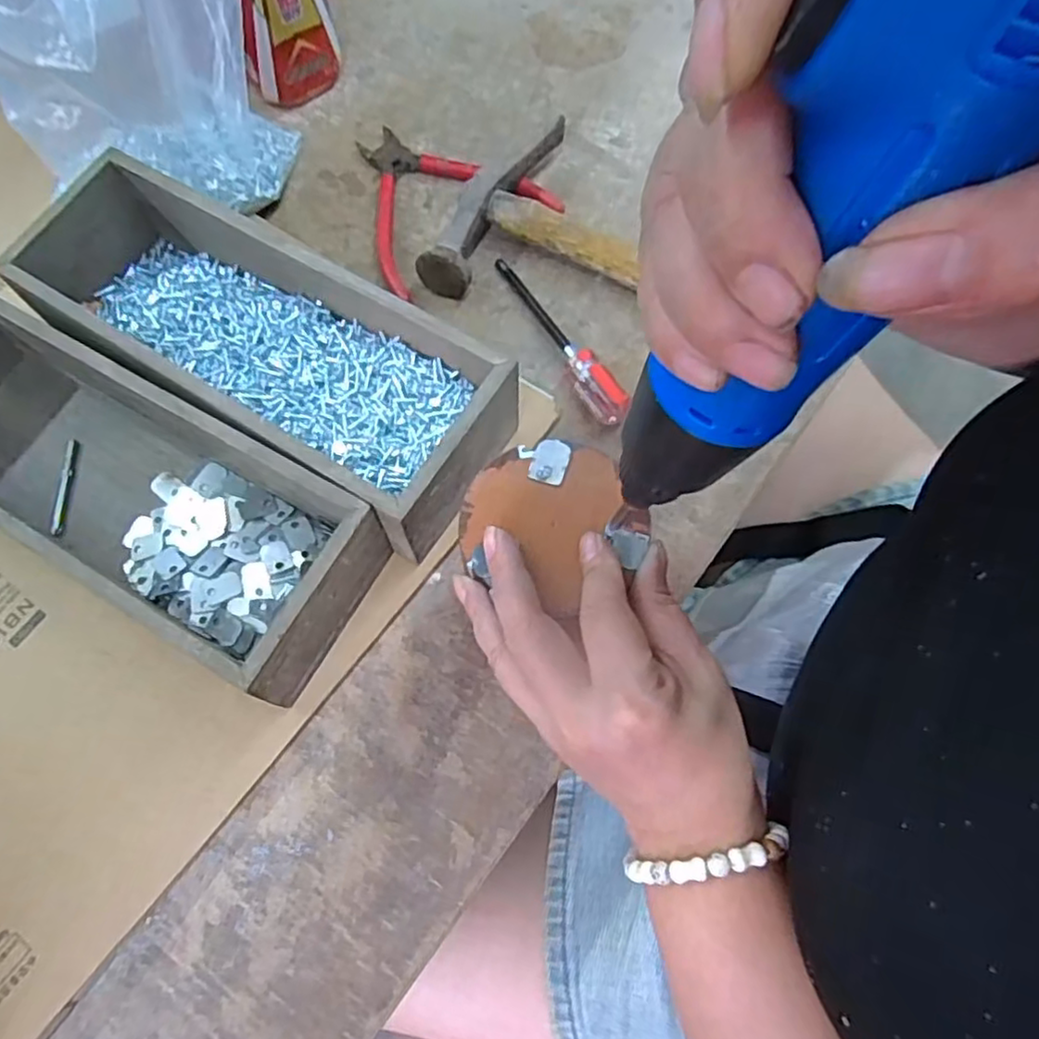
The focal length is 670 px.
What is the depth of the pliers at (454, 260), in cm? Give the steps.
Opposite edges: (376, 208), (565, 209)
Actual size across the line of sight ≈ 12.6 cm
Size in the image = √((565 - 376)² + (209 - 208)²) = 189 px
Depth = focal length × actual size / size in the image = 670 × 12.6 / 189 = 44.7 cm
